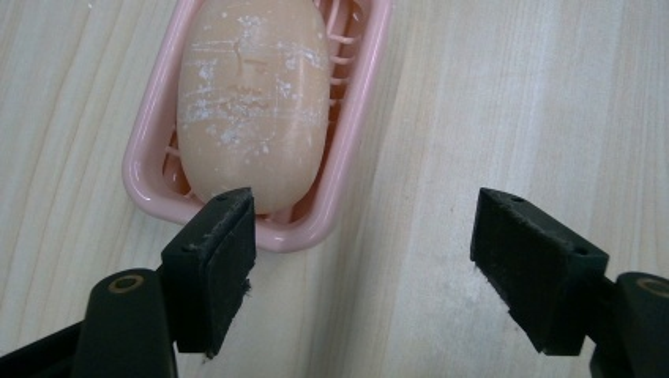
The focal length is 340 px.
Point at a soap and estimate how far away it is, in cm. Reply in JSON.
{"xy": [254, 79], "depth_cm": 12.0}
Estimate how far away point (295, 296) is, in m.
0.158
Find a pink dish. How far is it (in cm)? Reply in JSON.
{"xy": [291, 230], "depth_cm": 12.7}
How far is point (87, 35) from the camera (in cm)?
17.0
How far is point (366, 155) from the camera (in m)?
0.162
